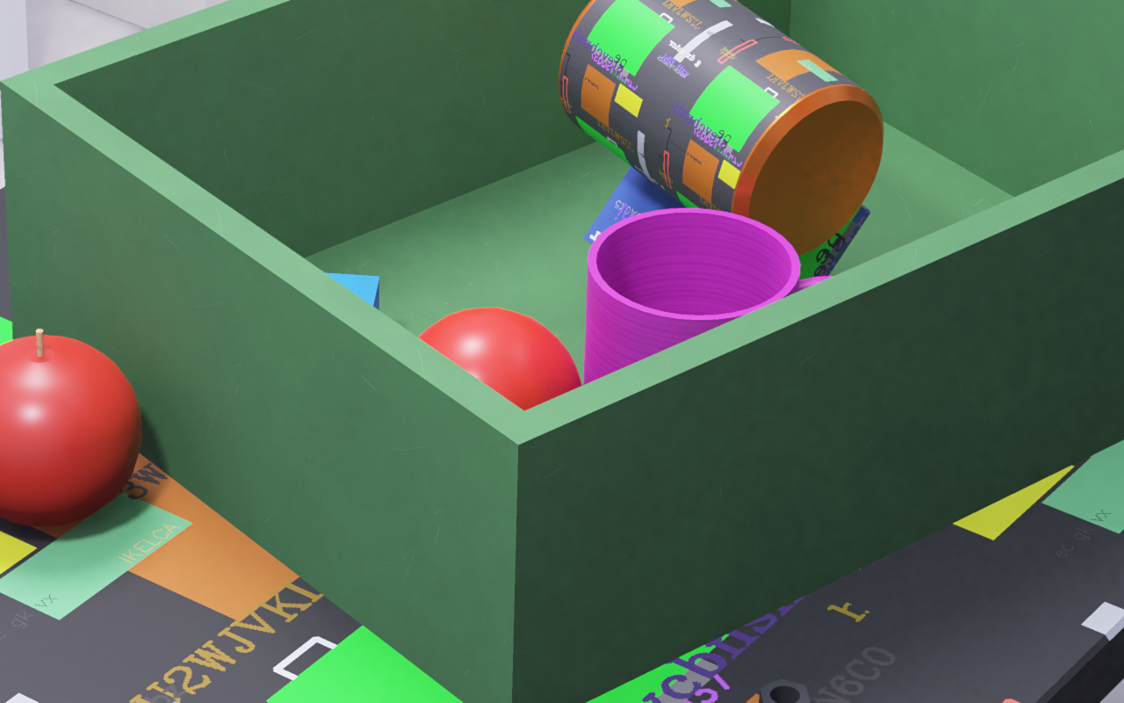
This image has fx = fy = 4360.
**How far back from the lens is the can at pixel 724,112 in m?**
1.59 metres

**How far back from the lens is the spot at 124,188 in m?**
1.55 metres

**How far back from the lens is the spot at 776,514 in m?**
1.51 metres

**How far back from the lens is the spot at 1092,170 in m?**
1.56 metres

**How far back from the lens is the spot at 346,196 in m?**
1.72 metres

**How far back from the lens is the spot at 1016,189 in m?**
1.77 metres

**How far away from the viewer does the spot at 619,0 sit in m?**
1.64 metres

**how far away is the spot at 703,451 from the camera in this shot
Answer in m.**
1.47 metres

